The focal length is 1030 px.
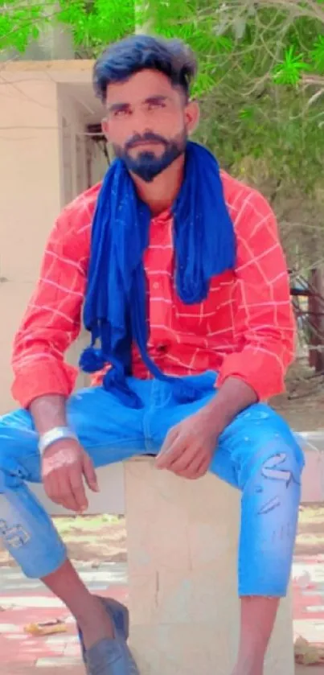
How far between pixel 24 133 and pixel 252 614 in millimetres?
4797

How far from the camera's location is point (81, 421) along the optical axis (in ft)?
8.85

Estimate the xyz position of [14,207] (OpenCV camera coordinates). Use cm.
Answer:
(-94, -82, 659)

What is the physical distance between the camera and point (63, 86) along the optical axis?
665cm

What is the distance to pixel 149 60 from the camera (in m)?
2.75

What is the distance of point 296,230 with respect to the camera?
10.6 m

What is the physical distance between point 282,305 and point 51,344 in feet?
2.06

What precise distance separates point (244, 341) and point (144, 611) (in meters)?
0.82

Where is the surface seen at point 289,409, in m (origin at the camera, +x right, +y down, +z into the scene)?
(1.44, 0.82, 11.74)

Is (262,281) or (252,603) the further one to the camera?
(262,281)

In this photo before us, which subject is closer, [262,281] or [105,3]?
[262,281]

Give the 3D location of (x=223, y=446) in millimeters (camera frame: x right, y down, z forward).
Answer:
(152, 268, 2537)

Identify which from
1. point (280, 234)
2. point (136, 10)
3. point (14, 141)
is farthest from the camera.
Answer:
point (280, 234)

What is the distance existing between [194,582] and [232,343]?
2.22ft

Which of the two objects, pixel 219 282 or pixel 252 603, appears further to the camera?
pixel 219 282

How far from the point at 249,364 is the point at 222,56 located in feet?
11.9

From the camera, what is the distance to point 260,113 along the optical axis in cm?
739

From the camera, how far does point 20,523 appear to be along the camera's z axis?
2525 millimetres

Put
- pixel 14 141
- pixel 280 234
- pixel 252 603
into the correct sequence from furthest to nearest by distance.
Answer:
pixel 280 234 → pixel 14 141 → pixel 252 603

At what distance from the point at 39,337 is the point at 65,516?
377cm

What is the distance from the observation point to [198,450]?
2.44 meters

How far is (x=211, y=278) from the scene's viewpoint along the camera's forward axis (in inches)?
110

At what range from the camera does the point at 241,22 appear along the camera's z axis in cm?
470
